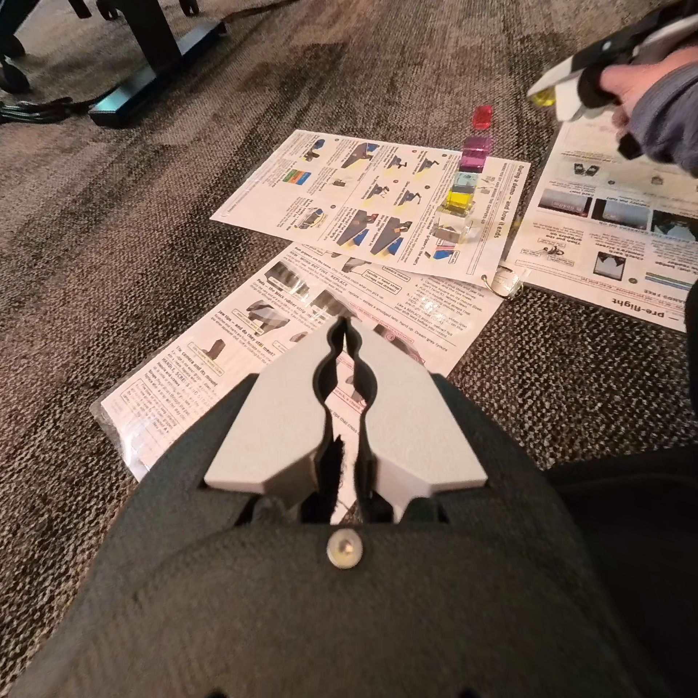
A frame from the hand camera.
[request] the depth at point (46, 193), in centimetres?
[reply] 55.8
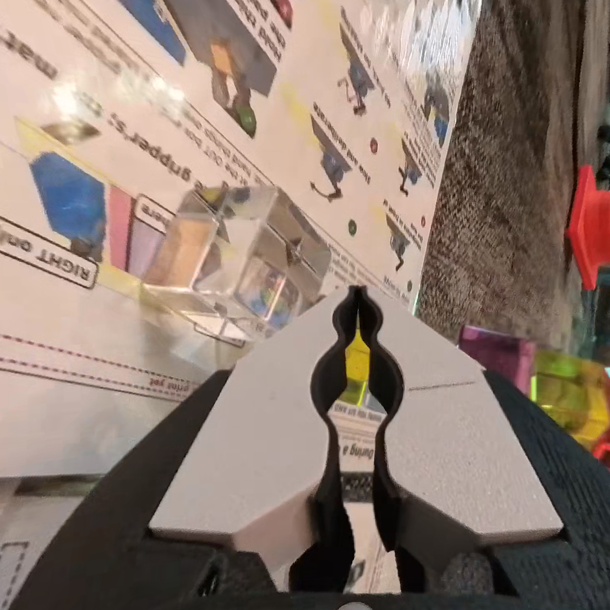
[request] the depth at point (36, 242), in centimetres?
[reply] 12.0
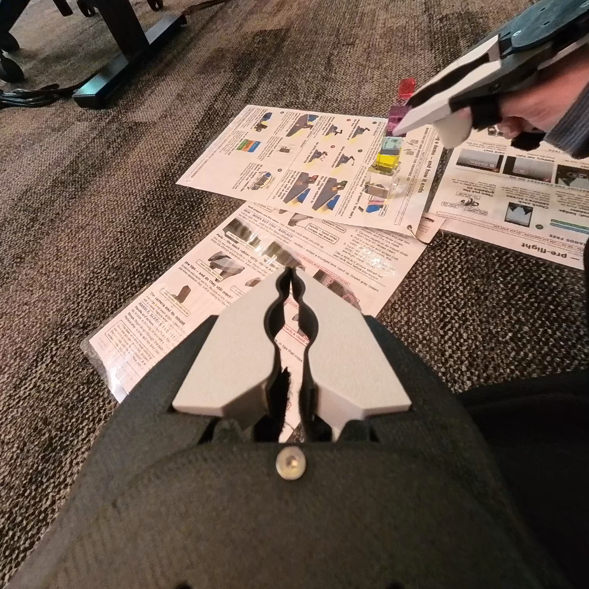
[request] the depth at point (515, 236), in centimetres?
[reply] 32.3
